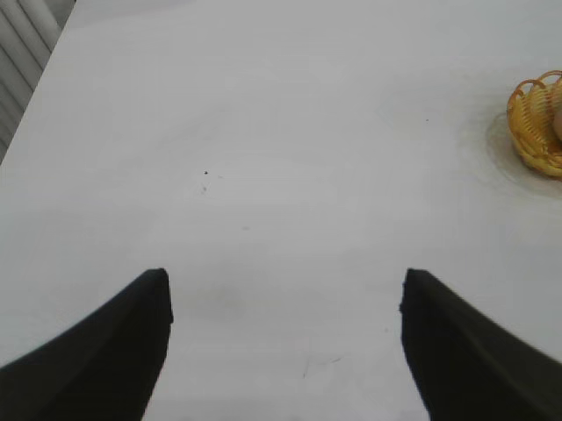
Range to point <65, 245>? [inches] approx. 15.2 inches
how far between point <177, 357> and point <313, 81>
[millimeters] approx. 318 millimeters
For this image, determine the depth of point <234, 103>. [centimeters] approx. 48.3 centimeters
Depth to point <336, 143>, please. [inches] approx. 17.7 inches
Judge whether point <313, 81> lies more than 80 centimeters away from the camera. no
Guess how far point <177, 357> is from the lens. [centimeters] approx. 33.3 centimeters
